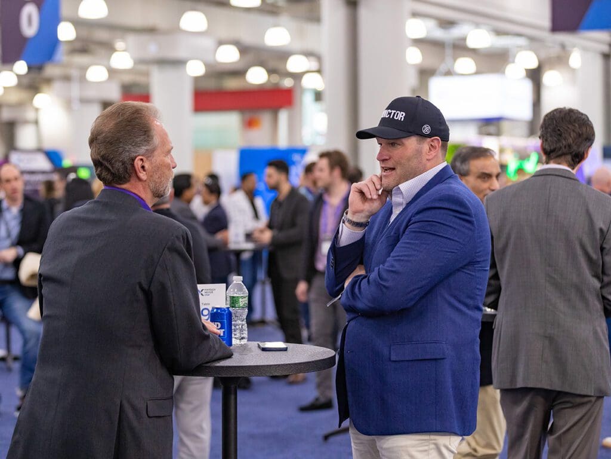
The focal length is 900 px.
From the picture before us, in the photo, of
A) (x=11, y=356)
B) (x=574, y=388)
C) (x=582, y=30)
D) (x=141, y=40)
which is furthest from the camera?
(x=141, y=40)

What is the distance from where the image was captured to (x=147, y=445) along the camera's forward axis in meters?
2.22

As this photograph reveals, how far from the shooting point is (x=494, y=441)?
394 centimetres

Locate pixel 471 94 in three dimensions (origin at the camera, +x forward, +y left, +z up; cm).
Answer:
(1451, -267, 216)

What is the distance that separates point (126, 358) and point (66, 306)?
0.20 meters

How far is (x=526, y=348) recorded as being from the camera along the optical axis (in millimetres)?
3094

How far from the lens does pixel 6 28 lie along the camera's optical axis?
6602 mm

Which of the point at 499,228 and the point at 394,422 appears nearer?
the point at 394,422

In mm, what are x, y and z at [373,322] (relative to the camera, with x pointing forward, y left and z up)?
(2531, -190, -260)

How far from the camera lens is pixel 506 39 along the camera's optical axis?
19.2m

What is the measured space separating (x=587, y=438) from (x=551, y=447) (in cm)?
13

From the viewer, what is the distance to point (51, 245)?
2.34m

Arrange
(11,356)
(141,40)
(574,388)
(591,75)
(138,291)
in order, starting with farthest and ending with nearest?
(141,40)
(591,75)
(11,356)
(574,388)
(138,291)

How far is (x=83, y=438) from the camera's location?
7.16 ft

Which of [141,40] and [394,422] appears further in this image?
[141,40]

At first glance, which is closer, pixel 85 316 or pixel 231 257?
pixel 85 316

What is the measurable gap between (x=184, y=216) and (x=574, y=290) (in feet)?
8.96

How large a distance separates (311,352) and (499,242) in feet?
2.91

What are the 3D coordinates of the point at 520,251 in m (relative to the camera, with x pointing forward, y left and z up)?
(3.13, -0.75, -0.08)

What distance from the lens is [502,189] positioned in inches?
129

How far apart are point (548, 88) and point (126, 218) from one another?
65.5 ft

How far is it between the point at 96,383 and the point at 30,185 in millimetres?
10348

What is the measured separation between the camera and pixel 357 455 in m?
2.72
